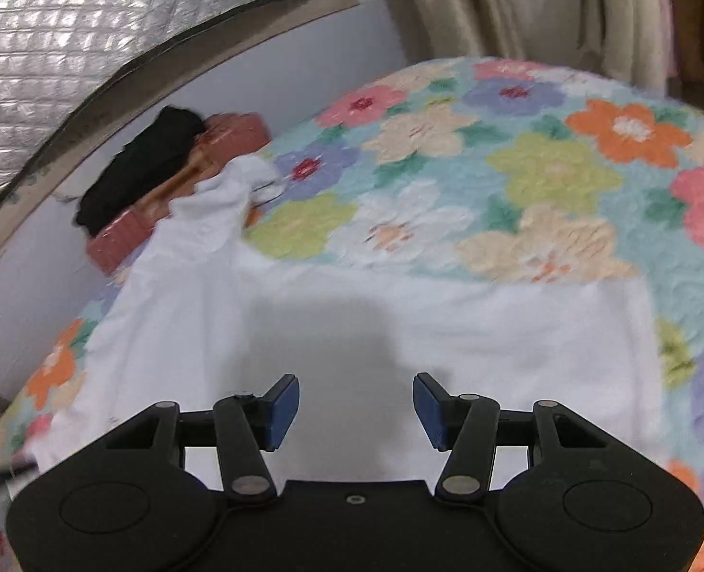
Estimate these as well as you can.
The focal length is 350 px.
The depth of the black cloth at <142, 166> is 549mm.
The depth of point <333, 12> is 859mm.
The depth of point <195, 310> is 353mm.
The depth of point <322, 91> is 977mm.
